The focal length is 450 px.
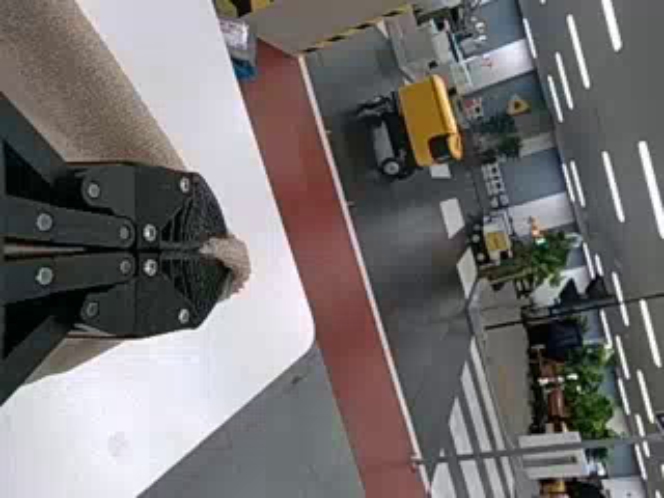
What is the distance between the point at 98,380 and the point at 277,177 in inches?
81.59

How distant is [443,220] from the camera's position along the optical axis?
6515 millimetres

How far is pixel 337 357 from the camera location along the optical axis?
8.104ft

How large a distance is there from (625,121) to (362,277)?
5036 millimetres

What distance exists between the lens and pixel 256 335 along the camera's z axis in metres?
0.522

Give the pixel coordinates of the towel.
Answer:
[90, 88]

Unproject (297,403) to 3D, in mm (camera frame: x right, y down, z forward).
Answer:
(-144, 679, 2006)

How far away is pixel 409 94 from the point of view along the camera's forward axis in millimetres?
3936

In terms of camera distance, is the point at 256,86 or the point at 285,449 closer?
the point at 285,449

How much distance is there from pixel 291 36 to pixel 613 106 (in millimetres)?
5712

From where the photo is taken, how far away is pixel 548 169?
12214mm

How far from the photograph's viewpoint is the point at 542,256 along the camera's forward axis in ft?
27.518

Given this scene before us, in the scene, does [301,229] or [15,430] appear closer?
[15,430]

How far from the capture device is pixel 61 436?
0.324 meters

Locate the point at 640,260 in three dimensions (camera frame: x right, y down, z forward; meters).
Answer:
(5.090, 0.190, 6.905)

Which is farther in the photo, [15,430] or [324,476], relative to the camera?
[324,476]

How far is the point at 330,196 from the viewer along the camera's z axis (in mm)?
2960

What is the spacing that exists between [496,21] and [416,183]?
9.029 m
